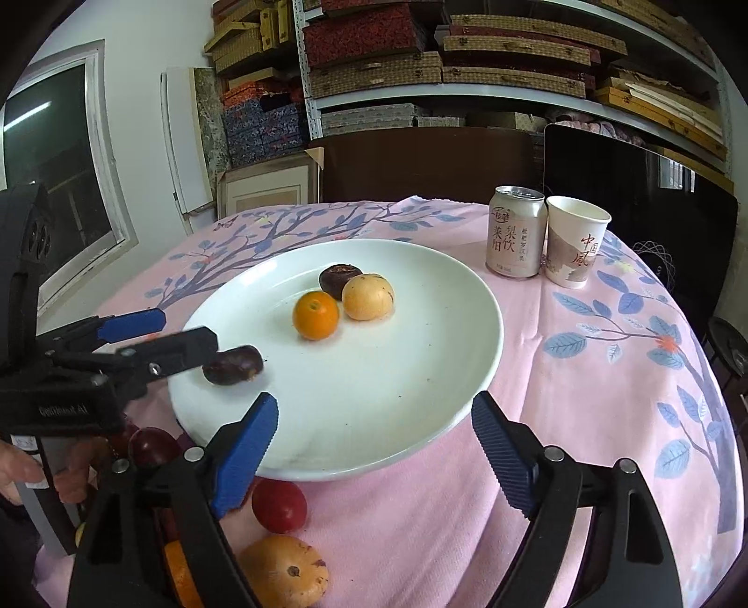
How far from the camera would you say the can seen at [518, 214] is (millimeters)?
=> 243 mm
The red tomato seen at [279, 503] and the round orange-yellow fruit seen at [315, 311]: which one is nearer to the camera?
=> the red tomato
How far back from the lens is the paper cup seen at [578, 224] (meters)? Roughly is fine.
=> 0.21 m
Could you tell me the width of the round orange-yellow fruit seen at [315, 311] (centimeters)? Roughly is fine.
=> 4 cm
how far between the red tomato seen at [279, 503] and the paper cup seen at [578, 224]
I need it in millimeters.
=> 310 mm
